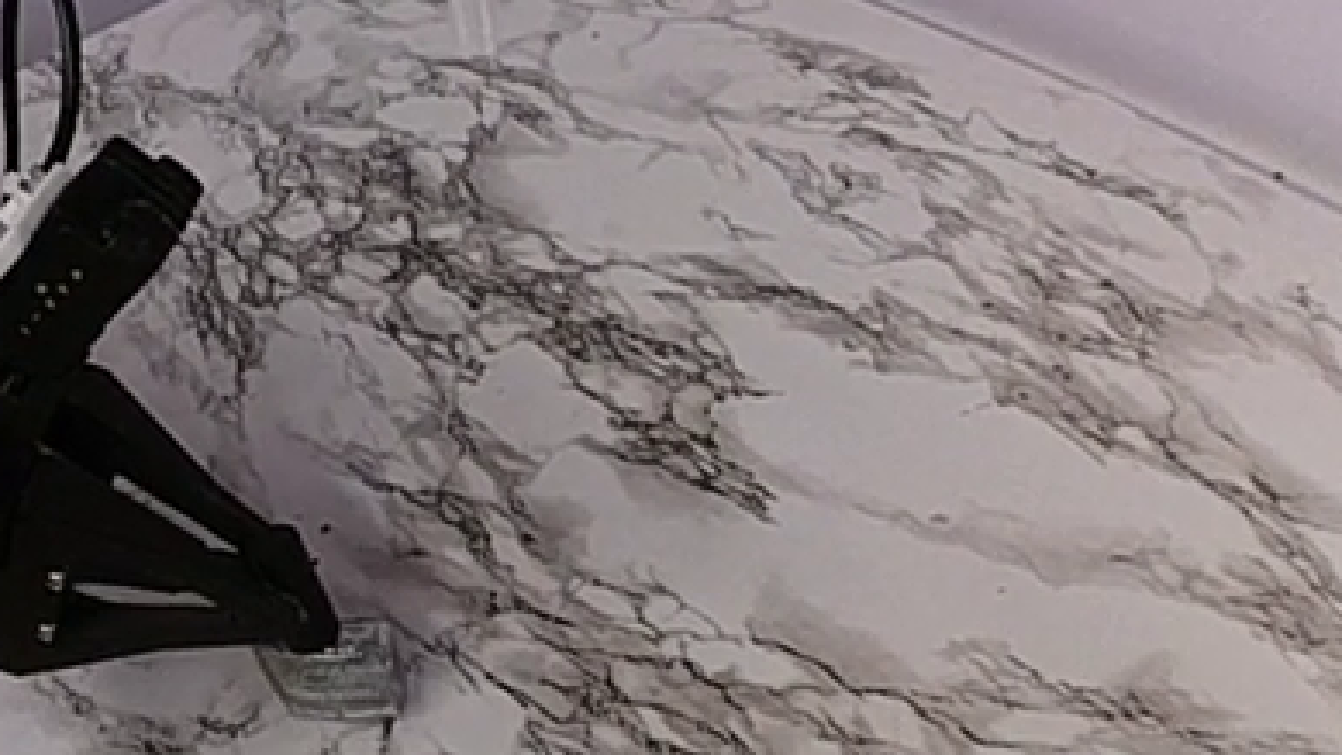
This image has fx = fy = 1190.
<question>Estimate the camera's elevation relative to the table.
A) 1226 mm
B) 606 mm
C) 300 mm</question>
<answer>C</answer>
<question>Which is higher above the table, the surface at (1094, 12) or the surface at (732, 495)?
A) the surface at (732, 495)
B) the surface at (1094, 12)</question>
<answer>B</answer>
